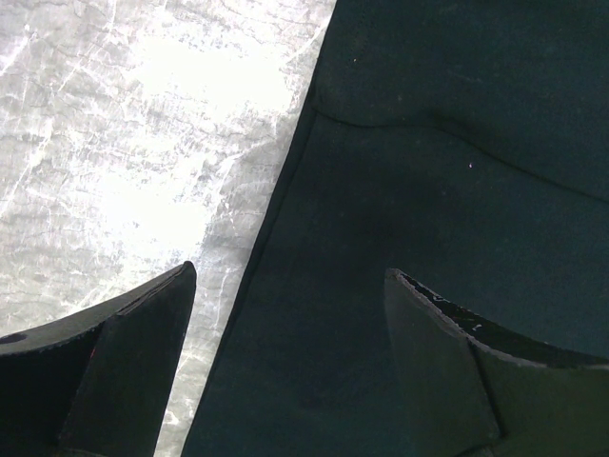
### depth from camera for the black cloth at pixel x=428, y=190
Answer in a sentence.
The depth of the black cloth at pixel x=428, y=190 is 0.216 m.

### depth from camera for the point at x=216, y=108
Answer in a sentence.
The depth of the point at x=216, y=108 is 0.196 m.

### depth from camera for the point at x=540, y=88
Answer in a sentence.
The depth of the point at x=540, y=88 is 0.204 m.

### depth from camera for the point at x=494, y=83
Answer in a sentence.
The depth of the point at x=494, y=83 is 0.202 m.

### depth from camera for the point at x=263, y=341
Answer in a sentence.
The depth of the point at x=263, y=341 is 0.233 m.

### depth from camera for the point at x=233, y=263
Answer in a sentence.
The depth of the point at x=233, y=263 is 0.219 m.

